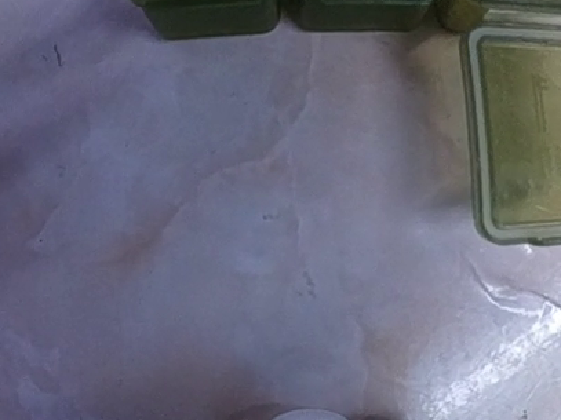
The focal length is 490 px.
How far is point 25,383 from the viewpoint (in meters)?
0.098

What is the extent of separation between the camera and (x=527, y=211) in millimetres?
78

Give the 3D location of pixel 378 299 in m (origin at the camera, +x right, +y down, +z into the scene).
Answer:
(0.020, 0.018, 0.096)

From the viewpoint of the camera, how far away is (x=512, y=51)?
0.078 metres

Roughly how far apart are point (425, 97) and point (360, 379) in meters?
0.060

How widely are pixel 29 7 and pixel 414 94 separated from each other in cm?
9.3

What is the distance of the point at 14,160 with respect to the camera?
100 millimetres

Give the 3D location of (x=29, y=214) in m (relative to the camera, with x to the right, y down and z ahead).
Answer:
(-0.056, 0.001, 0.100)

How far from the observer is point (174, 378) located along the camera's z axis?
97mm

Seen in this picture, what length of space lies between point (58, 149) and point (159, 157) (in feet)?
0.079

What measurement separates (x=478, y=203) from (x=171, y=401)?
7.3 cm

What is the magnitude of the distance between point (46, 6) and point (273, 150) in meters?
0.067

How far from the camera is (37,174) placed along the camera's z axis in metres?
0.100

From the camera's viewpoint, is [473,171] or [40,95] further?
[40,95]

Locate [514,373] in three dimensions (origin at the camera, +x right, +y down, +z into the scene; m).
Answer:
(0.051, 0.036, 0.094)

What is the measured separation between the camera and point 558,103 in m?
0.078

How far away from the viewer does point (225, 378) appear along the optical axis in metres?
0.097

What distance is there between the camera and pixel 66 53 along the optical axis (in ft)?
0.331

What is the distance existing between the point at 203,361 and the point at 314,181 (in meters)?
0.044
